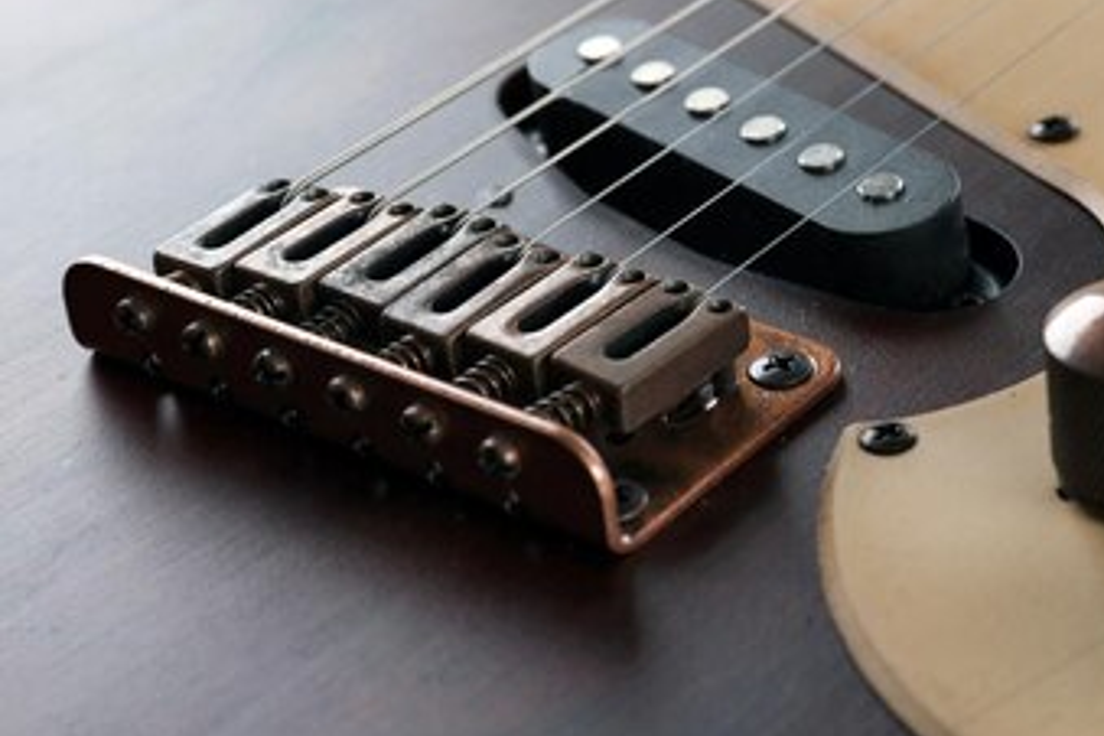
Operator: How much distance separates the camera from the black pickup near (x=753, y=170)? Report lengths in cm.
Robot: approx. 50.8 centimeters
